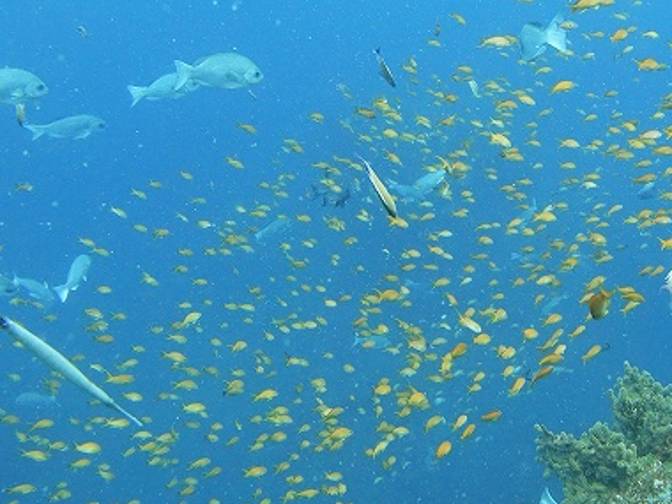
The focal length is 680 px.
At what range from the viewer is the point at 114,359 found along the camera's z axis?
35.3m

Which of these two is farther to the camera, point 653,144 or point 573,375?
point 573,375

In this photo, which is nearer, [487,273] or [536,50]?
[536,50]

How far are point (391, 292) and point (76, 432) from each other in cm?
2339

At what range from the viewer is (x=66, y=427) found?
3083 cm

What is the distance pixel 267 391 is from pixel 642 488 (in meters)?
5.66

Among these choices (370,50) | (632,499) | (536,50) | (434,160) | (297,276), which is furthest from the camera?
(370,50)

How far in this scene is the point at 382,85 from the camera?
42.1 metres

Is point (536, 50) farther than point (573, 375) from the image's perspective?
No

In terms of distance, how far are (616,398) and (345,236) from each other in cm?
2115

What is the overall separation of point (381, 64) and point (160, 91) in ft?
22.0

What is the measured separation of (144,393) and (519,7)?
143ft

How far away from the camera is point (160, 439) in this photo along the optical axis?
11916 mm

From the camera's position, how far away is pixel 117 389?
71.5 ft

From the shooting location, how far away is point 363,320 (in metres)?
11.2

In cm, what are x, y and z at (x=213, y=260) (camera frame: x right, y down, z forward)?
(-584, 37, 3605)

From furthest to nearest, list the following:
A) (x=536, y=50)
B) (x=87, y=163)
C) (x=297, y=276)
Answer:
1. (x=87, y=163)
2. (x=297, y=276)
3. (x=536, y=50)

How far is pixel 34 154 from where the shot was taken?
60981mm

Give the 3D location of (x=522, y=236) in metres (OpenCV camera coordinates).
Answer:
(8.22, -0.69, 28.98)

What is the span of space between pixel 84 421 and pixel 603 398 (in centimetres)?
2243

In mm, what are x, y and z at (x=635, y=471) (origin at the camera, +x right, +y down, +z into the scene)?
(3047, 2245, 6603)

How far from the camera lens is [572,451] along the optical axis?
24.7 ft

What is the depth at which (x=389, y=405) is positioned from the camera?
2311 cm
